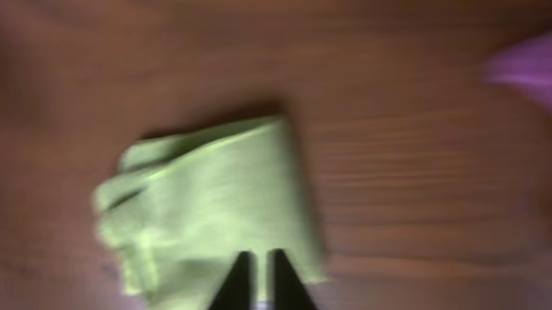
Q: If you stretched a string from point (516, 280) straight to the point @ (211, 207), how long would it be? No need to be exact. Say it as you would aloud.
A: Twenty-four centimetres
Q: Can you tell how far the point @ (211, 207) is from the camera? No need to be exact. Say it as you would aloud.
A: Twenty-six centimetres
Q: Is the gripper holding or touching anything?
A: Unclear; its tips are over the pale green item
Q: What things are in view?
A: A folded pale green cloth-like item, a purple object, a brown wooden-looking surface, dark gripper tips
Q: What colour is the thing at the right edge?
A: It is purple.
